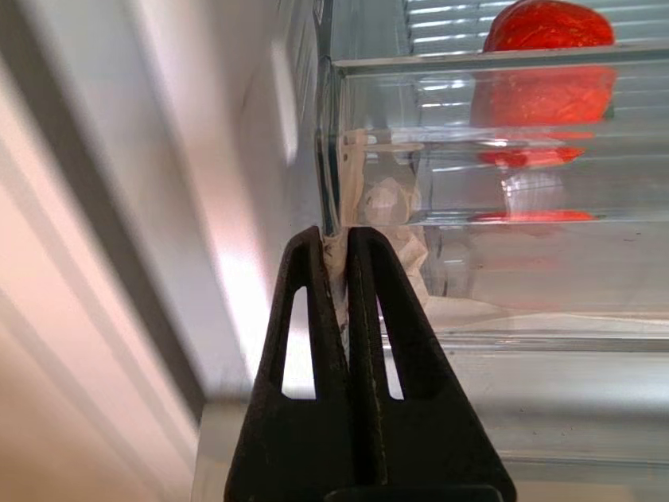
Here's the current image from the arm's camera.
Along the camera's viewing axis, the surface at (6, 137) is 19.4 cm out.
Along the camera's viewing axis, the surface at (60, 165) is 20.2 cm out.
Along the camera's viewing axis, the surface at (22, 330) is 30.0 cm out.
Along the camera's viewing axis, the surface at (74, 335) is 30.2 cm out.
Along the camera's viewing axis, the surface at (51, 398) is 34.6 cm out.
